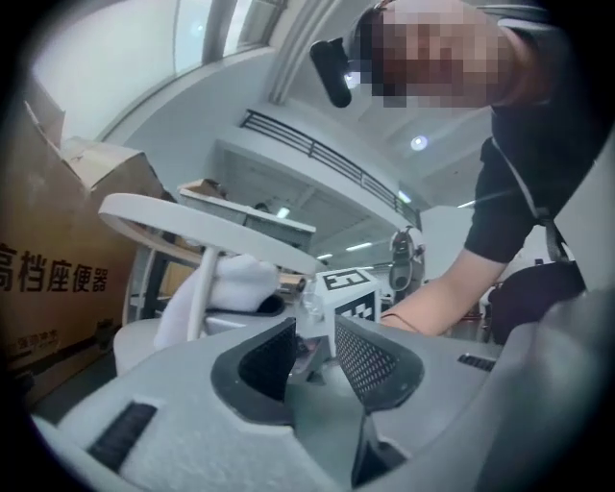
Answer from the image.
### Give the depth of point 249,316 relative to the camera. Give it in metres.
Around 0.138 metres.

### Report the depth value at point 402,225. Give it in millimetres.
Maybe 3416 millimetres.

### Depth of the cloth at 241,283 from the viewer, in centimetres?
13.3 centimetres, roughly.

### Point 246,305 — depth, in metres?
Around 0.137 metres.

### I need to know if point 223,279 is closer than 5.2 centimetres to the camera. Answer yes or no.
No.

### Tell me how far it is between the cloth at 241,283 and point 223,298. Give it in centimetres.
Approximately 2.4 centimetres.

